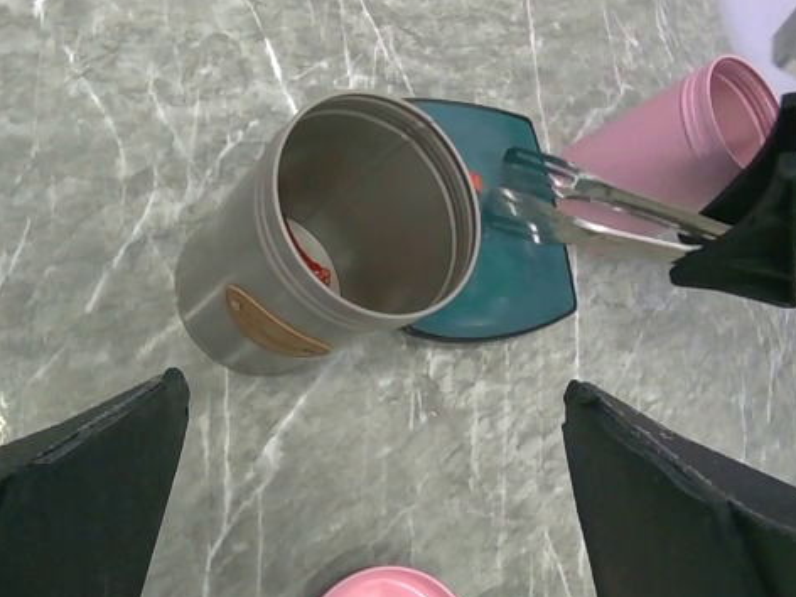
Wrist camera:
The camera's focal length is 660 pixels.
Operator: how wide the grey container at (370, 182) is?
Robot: 8.9 centimeters
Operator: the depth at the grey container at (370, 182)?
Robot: 36.0 centimeters
